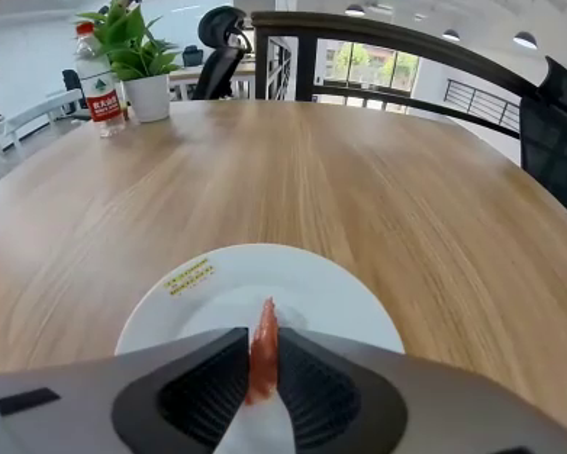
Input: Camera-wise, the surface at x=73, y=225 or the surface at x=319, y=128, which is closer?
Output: The surface at x=73, y=225.
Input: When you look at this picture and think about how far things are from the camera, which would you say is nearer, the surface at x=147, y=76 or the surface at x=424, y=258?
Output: The surface at x=424, y=258.
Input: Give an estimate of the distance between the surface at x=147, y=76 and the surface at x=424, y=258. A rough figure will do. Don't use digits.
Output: Five hundred fifty-two millimetres.
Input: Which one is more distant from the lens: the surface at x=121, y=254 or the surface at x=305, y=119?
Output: The surface at x=305, y=119.
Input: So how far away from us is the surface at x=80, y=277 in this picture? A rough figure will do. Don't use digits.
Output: One hundred thirty-five millimetres.
